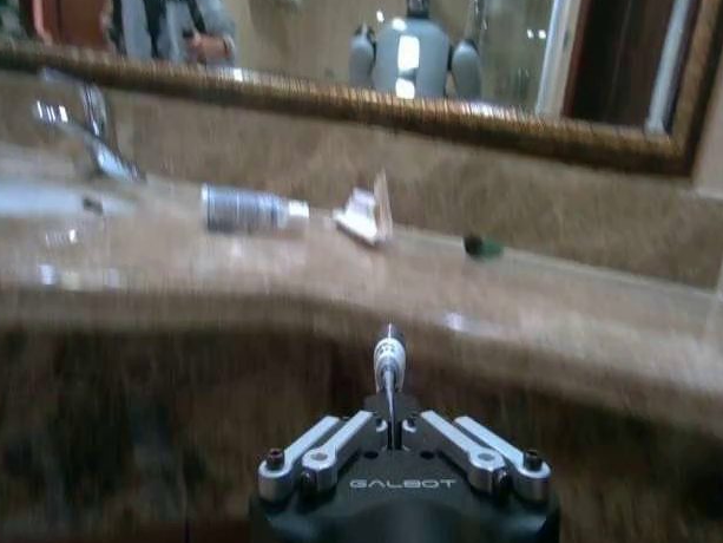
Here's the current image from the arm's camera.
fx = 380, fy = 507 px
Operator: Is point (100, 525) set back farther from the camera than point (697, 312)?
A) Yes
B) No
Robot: B
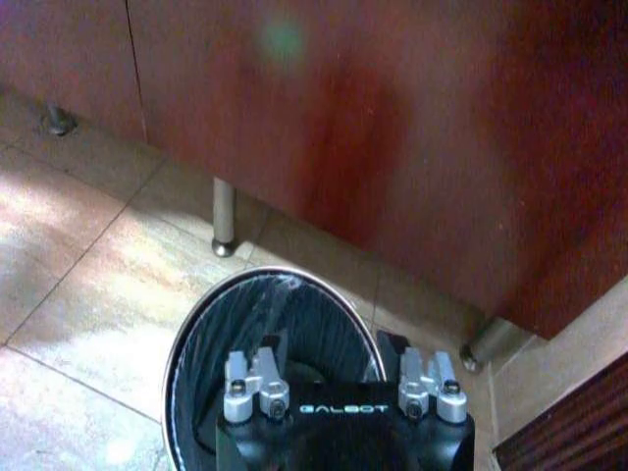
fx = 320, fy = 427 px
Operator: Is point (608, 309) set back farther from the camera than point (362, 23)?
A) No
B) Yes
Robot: B
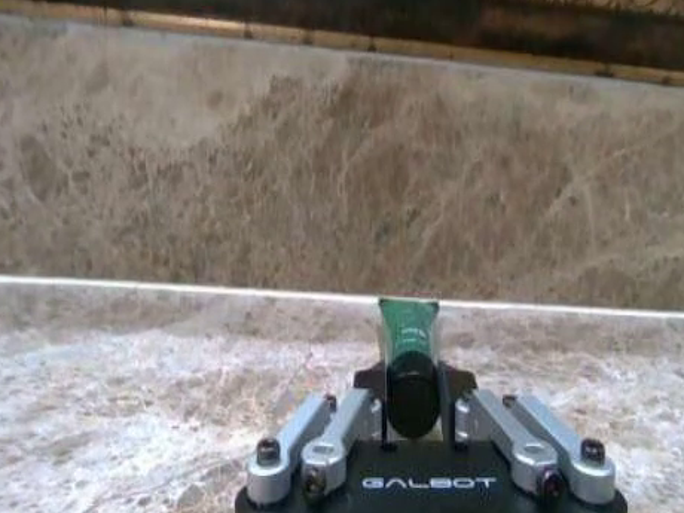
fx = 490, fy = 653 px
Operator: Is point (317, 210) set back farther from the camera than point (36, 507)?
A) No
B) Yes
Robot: B
